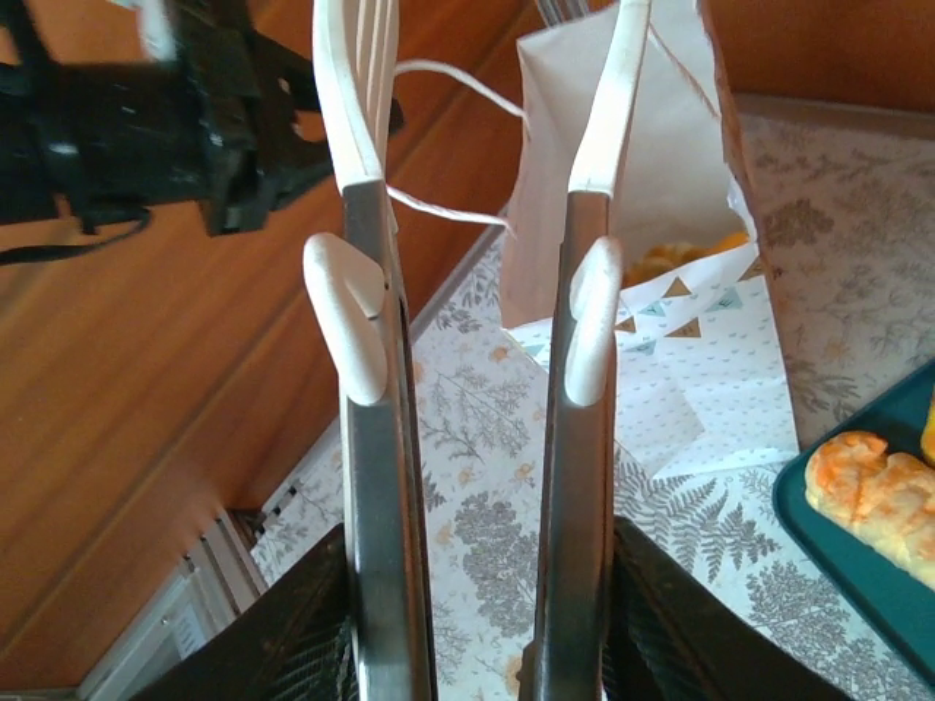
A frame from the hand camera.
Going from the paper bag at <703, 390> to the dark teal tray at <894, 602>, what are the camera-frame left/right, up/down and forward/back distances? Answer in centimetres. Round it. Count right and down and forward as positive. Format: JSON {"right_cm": 13, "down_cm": 13, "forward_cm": 2}
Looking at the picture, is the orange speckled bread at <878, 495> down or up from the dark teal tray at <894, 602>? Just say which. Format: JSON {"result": "up"}
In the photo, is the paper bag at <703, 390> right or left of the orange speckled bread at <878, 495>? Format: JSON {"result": "left"}
